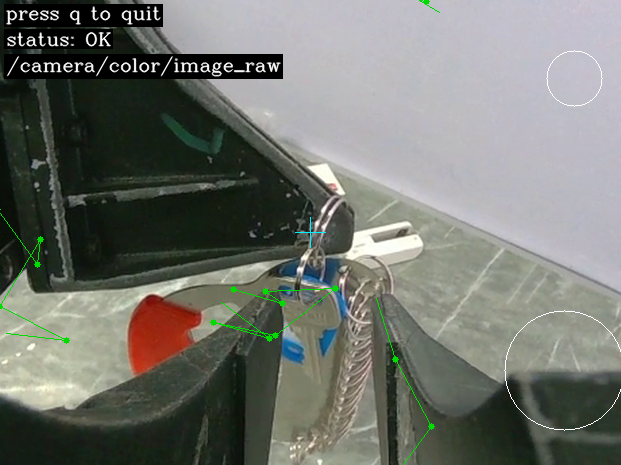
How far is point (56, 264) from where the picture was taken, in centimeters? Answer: Roughly 12.9 cm from the viewpoint.
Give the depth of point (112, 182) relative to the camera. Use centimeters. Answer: It's 13.6 cm away.
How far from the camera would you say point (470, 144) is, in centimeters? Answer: The depth is 63.4 cm.
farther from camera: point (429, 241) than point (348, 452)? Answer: Yes.
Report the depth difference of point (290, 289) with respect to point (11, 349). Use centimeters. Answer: -29.9 cm.
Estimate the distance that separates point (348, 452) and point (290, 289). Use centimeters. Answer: About 34.3 cm.
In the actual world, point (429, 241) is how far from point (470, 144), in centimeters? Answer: Roughly 12.8 cm.
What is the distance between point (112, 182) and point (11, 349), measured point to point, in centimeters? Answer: 39.3 cm
